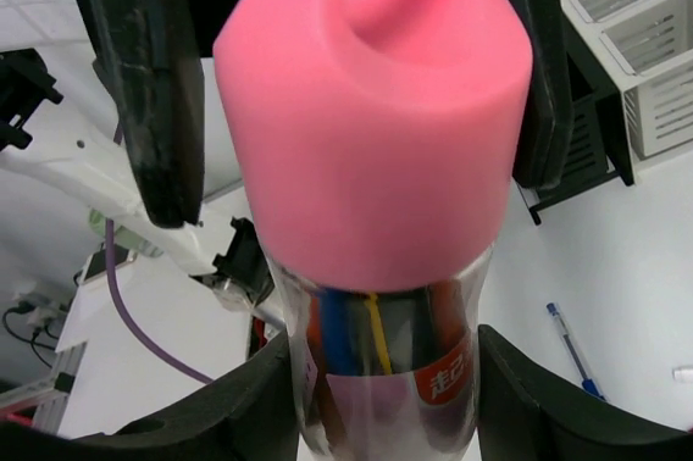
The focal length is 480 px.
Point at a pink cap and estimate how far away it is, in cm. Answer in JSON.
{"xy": [375, 92], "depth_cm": 5.9}
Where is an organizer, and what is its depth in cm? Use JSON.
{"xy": [681, 92], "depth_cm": 41.7}
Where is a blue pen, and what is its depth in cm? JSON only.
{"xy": [563, 329], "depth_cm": 45.2}
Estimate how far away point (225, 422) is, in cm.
7.7
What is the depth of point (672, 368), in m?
0.393
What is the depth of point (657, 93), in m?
0.414
